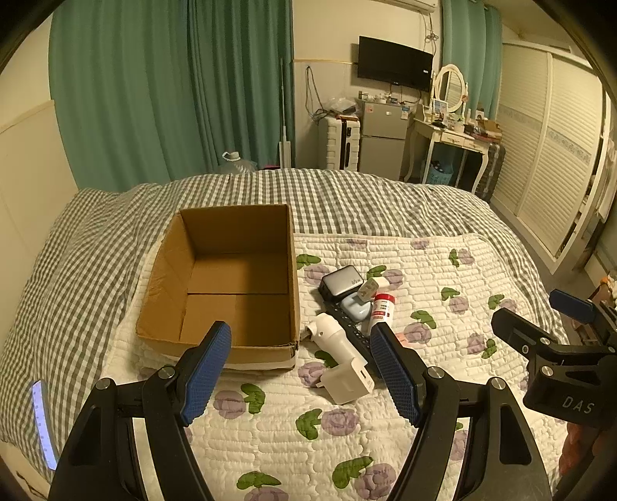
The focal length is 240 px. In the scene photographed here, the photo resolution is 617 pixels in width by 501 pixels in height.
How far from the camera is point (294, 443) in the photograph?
218 mm

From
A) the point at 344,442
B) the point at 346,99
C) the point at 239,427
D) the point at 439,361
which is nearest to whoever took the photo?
the point at 344,442

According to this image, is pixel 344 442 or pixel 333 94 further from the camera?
pixel 333 94

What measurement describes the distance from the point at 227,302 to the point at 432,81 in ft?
8.094

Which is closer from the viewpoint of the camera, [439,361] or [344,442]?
[344,442]

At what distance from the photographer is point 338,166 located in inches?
71.74

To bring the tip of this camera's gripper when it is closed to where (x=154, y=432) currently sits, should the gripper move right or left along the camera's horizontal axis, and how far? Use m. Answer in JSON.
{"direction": "left", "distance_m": 0.043}

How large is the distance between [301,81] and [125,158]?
5.169 feet

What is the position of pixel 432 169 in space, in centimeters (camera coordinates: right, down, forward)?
(121.4, -85.0, 178.3)

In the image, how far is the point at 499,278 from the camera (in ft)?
1.215

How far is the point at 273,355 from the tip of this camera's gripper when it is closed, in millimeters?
119

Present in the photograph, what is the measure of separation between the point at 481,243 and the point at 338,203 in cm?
36.1

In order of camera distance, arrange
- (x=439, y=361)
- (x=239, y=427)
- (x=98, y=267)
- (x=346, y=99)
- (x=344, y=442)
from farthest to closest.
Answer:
(x=346, y=99), (x=98, y=267), (x=439, y=361), (x=239, y=427), (x=344, y=442)

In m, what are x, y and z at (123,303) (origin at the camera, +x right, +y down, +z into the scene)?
(-0.311, 0.072, 0.335)

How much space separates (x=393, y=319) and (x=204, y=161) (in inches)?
91.38

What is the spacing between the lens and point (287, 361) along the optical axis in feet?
0.823

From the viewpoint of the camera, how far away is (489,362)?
277 millimetres

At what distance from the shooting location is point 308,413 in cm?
24.8

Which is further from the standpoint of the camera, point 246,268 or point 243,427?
point 246,268

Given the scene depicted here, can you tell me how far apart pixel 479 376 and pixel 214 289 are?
0.461 meters

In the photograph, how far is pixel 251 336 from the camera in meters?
0.329

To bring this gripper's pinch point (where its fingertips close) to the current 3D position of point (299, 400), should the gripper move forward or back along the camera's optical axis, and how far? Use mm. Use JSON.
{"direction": "forward", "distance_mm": 140}

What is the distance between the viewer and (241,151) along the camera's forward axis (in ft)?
6.928

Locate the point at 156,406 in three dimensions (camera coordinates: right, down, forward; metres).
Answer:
(-0.047, 0.048, 0.058)

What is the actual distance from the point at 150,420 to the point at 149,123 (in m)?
1.644

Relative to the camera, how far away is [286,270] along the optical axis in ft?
1.330

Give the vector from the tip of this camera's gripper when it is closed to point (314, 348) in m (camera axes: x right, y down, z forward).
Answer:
(0.022, 0.089, 0.199)
